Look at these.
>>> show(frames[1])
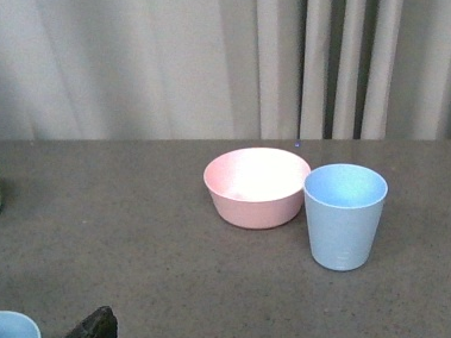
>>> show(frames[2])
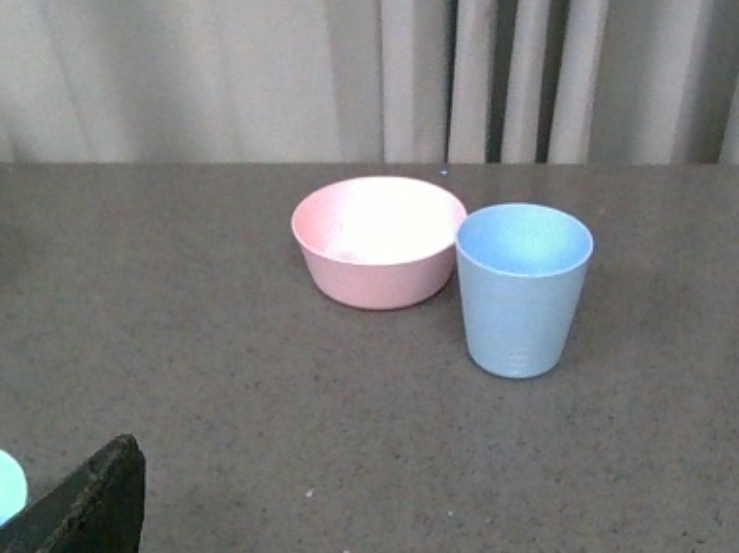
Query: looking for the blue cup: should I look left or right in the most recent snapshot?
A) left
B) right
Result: B
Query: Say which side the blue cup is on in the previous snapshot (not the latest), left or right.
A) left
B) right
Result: B
